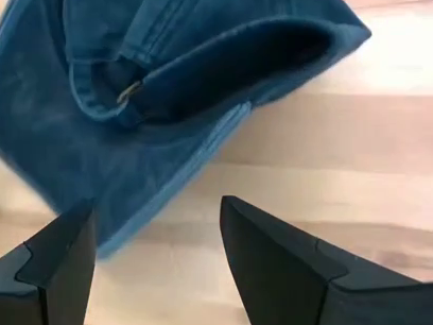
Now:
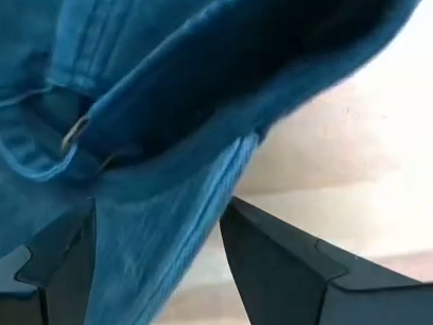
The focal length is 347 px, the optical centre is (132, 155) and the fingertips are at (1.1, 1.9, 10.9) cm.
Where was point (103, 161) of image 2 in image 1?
[143, 117]
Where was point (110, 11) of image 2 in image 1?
[173, 15]
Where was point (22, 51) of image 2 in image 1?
[103, 29]
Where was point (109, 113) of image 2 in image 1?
[158, 82]
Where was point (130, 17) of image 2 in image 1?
[185, 22]
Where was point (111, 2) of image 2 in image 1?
[175, 10]
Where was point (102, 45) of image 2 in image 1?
[162, 36]
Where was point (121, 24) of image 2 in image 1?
[178, 26]
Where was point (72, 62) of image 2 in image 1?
[140, 43]
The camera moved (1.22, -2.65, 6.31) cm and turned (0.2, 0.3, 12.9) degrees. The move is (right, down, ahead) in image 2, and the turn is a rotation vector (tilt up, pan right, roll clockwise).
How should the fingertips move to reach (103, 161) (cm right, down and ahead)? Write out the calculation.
In image 1: (143, 117)
Lens distortion: small
Corrected for the turn = (143, 117) rotated by (-0.2, -0.3, -12.9) degrees = (133, 117)
Disparity in y = 117 - 161 = -44 px
Pixels from centre = 117 - 155 = -38 px
Depth = (focal length * move down - pixels from centre * move ahead) / disparity = (347 * (-2.65) - (-38) * 6.31) / (-44) = (-919.55 - (-239.78)) / (-44) = -679.77 / (-44) = 15.4 cm
Right of the camera = (x - centre x) * depth / focal length = (103 - 132) * 15.4 / 347 = -1.3 cm
Down from the camera = (y - centre y) * depth / focal length = (161 - 155) * 15.4 / 347 = 0.3 cm
From the fingertips = (right, down, depth) - fingertips = (-1.3, 0.3, 15.4) - (1.1, 1.9, 10.9) = (-2.4, -1.6, 4.5) cm
Between the fingers? no
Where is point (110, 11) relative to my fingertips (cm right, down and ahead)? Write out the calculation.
In image 1: (173, 15)
Lens distortion: small
Corrected for the turn = (173, 15) rotated by (-0.2, -0.3, -12.9) degrees = (139, 11)
Disparity in x = 139 - 110 = 29 px
Pixels from centre = 139 - 132 = 7 px
Depth = (focal length * move right - pixels from centre * move ahead) / disparity = (347 * 1.22 - 7 * 6.31) / 29 = (423.34 - 44.17) / 29 = 379.17 / 29 = 13.1 cm
Right of the camera = (x - centre x) * depth / focal length = (110 - 132) * 13.1 / 347 = -0.8 cm
Down from the camera = (y - centre y) * depth / focal length = (11 - 155) * 13.1 / 347 = -5.4 cm
From the fingertips = (right, down, depth) - fingertips = (-0.8, -5.4, 13.1) - (1.1, 1.9, 10.9) = (-1.9, -7.3, 2.2) cm
Between the fingers? no
